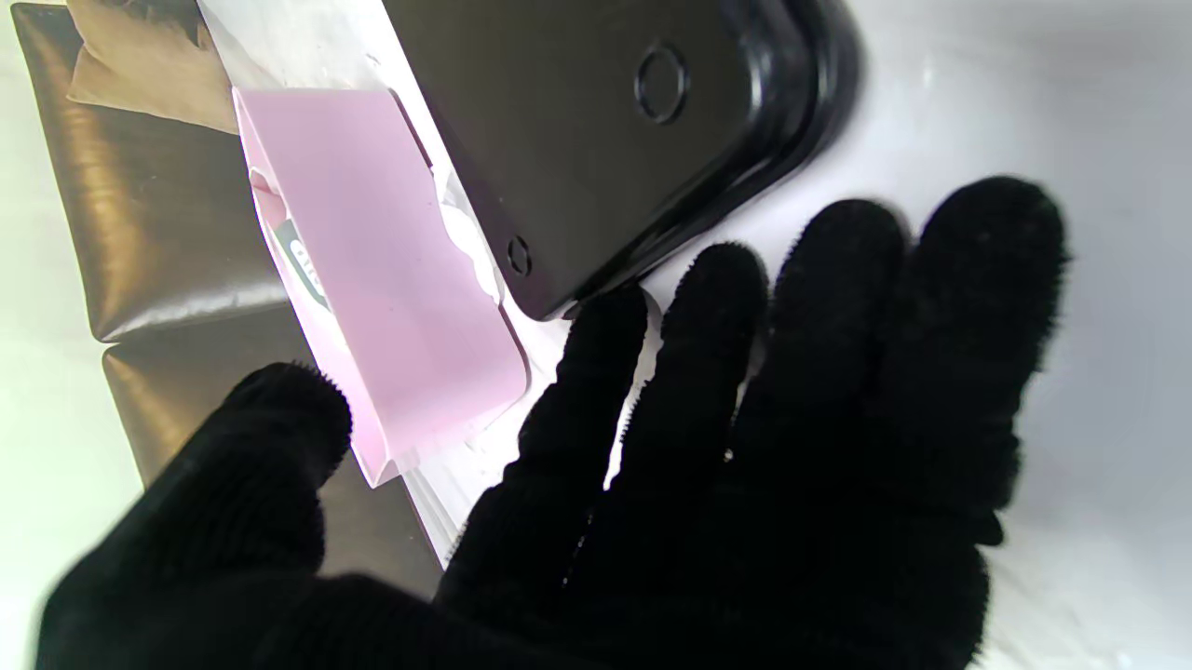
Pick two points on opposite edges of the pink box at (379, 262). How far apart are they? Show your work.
Actual span ≈ 15.5 cm
Edges: (308, 90), (453, 439)
Span in the image = √((453 − 308)² + (439 − 90)²) = 378 px
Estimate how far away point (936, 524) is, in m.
0.081
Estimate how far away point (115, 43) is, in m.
0.542
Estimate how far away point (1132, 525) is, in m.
0.074
